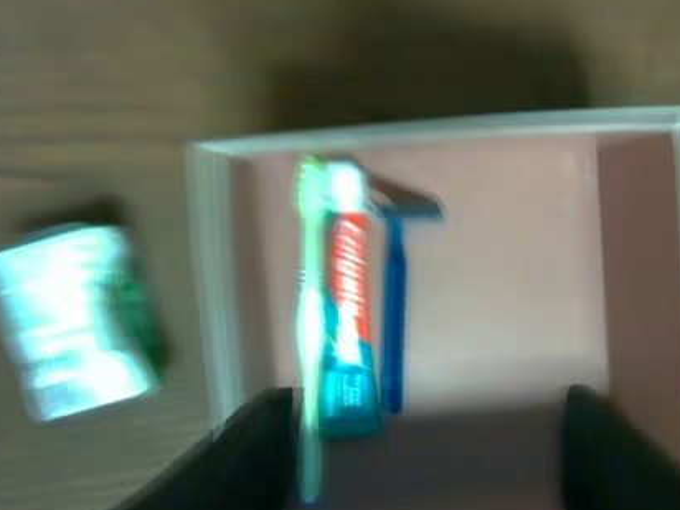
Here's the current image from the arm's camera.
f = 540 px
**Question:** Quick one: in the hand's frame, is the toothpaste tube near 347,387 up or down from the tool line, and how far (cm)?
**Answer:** down: 13.3 centimetres

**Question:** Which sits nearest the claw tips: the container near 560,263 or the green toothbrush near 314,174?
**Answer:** the green toothbrush

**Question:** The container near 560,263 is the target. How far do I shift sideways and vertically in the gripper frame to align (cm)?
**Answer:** right: 8.2 centimetres and down: 8.0 centimetres

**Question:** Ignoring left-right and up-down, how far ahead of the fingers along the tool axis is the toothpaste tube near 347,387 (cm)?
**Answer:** 15.0 centimetres

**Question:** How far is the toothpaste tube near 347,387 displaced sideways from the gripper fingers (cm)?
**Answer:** left: 3.6 centimetres

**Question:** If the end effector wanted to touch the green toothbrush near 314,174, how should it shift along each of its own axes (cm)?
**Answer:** left: 5.0 centimetres, down: 2.4 centimetres and forward: 18.4 centimetres

